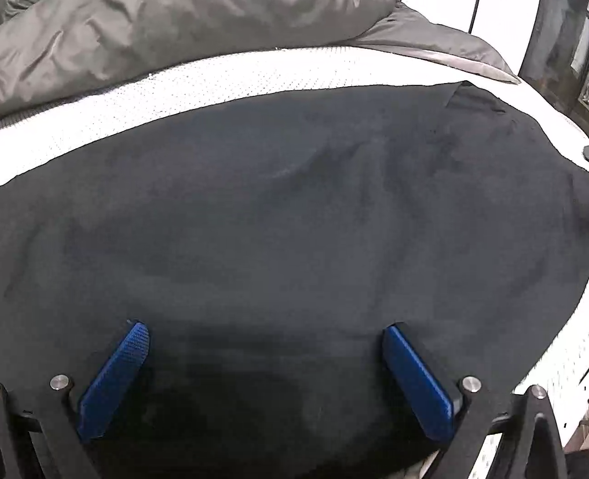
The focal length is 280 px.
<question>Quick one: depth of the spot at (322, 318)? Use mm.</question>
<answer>126 mm</answer>
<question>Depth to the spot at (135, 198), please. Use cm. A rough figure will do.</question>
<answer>16 cm</answer>
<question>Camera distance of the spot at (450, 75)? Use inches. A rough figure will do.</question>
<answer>20 in</answer>
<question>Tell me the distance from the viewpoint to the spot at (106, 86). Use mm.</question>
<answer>337 mm</answer>
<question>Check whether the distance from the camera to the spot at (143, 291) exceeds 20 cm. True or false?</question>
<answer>False</answer>
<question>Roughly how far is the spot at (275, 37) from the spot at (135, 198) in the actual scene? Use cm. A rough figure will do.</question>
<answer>42 cm</answer>
